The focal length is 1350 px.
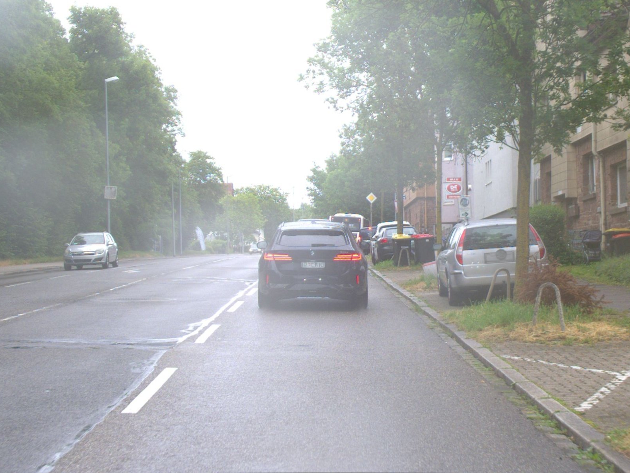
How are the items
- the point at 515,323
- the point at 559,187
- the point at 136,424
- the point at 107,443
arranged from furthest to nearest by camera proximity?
the point at 559,187, the point at 515,323, the point at 136,424, the point at 107,443

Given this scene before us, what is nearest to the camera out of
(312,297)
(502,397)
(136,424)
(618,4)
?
(136,424)

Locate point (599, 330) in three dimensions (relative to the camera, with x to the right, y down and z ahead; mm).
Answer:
(3433, 1125, 16249)

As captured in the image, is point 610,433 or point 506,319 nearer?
point 610,433

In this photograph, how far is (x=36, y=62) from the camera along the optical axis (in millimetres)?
63594

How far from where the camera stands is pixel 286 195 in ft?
72.6

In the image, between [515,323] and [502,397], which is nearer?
[502,397]

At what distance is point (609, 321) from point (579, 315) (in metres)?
0.60

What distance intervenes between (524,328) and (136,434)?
26.7 feet

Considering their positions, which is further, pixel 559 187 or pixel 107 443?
pixel 559 187

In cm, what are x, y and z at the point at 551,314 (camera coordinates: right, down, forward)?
(302, 99, 1720)

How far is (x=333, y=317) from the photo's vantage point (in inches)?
862

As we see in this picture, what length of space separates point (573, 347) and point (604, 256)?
69.5 ft

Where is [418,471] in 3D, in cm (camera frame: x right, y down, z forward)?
(63, 142, 818)

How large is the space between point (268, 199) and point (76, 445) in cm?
1327

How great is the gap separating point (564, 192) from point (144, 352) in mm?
29673

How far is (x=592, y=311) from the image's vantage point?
58.5ft

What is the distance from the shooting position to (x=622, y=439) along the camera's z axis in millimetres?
9072

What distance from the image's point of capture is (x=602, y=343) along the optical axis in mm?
15447

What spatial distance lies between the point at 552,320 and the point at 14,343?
22.2 feet

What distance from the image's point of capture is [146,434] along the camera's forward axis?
9.48m

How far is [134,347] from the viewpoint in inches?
628

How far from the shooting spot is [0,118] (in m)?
54.4
